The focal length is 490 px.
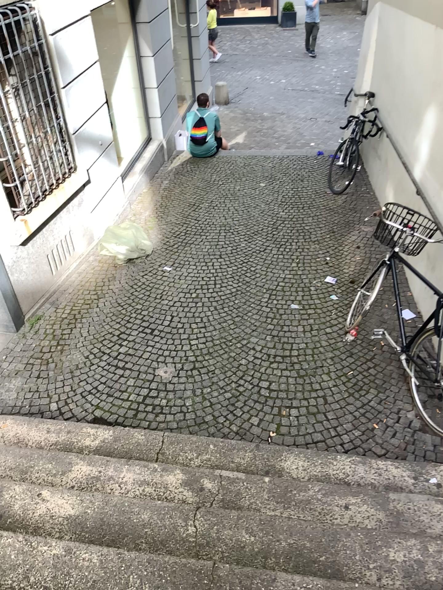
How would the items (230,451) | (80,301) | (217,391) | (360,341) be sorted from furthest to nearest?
(80,301), (360,341), (217,391), (230,451)

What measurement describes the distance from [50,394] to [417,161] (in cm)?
340

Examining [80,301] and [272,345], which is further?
[80,301]

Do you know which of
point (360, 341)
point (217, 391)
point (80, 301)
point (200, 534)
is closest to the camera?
point (200, 534)

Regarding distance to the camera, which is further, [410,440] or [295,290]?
[295,290]

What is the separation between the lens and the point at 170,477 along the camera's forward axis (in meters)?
2.56

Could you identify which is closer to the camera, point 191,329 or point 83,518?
point 83,518

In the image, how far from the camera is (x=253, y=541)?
2092mm

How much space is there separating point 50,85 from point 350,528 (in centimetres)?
387

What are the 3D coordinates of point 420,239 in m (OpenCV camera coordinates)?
(1.67, -0.41, 4.09)

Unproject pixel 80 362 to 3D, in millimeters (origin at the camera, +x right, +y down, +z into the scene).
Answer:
(-1077, 565, 3766)

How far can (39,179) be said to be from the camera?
4.16 m

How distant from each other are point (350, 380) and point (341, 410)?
0.30 meters

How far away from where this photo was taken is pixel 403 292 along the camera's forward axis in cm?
416

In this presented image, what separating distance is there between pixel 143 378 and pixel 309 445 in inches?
51.6

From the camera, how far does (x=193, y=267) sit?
4867 mm

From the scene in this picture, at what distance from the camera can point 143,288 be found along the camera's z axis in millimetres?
4590

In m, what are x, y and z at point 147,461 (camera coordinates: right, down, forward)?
(-0.41, 0.96, 2.72)

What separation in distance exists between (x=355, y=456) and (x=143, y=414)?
1395 mm

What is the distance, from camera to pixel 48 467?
8.61 feet

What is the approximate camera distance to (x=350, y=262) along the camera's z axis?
479cm

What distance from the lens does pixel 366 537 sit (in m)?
2.13

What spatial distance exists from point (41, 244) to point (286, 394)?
243cm
